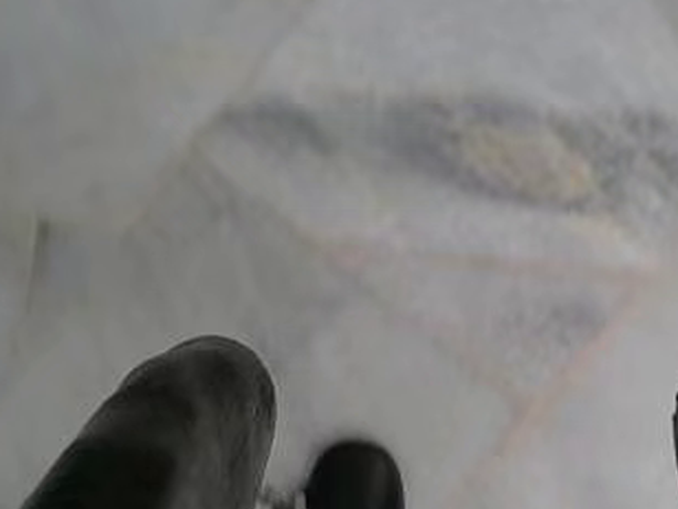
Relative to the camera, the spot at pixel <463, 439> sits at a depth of 634 mm.
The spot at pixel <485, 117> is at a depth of 660 mm.
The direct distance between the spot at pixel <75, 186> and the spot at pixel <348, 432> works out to 274 mm.
